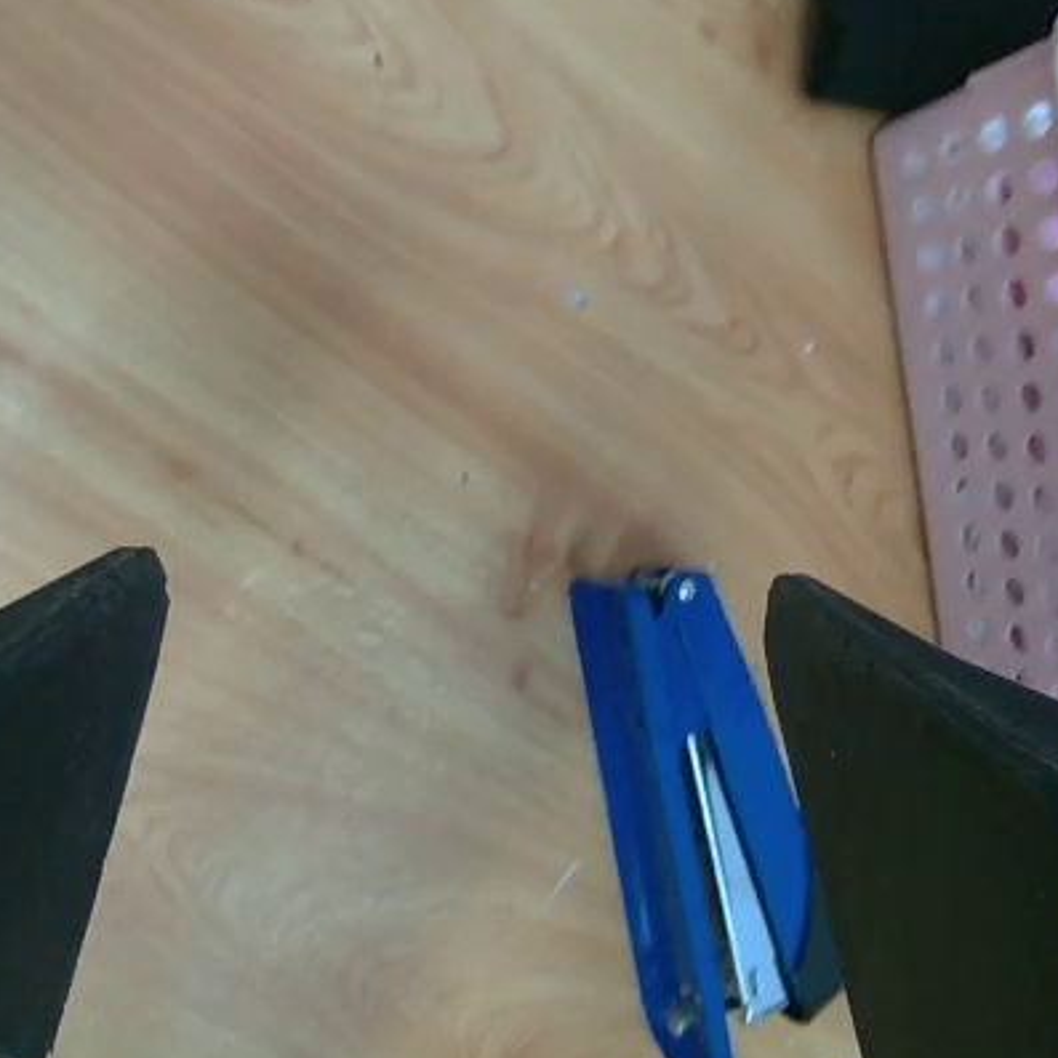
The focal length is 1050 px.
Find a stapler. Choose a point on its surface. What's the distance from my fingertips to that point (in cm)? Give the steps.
Where the fingertips would meet: pixel (459, 589), depth ≈ 14.9 cm
Stapler: pixel (728, 928), depth ≈ 30.2 cm
Ahead = object depth - fingertip depth = 30.2 - 14.9 = 15.3 cm
Right of the fingertips ≈ 7.8 cm
Down from the fingertips ≈ 11.9 cm
Straight-line distance = √(ahead² + right² + down²) = √(15.3² + 7.8² + 11.9²) = 20.9 cm
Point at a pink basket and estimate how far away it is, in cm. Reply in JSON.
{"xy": [984, 198], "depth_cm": 29.3}
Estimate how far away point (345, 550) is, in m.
0.288
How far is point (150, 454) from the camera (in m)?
0.271
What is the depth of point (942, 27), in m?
0.309
